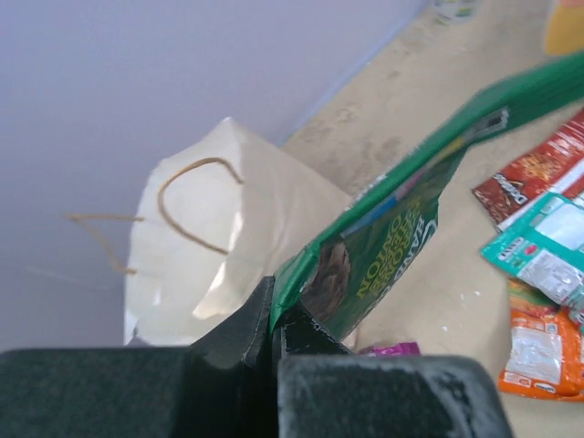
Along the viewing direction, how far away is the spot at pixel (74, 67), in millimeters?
Looks like 469 mm.
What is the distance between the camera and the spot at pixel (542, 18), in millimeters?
I'd estimate 638 mm.
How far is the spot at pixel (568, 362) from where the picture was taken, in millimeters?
Close to 425 mm.
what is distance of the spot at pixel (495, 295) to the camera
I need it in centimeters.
That's 51.7 cm.
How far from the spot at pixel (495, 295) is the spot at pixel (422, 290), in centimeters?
approx 10.4 cm
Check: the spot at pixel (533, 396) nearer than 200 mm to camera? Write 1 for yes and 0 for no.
0
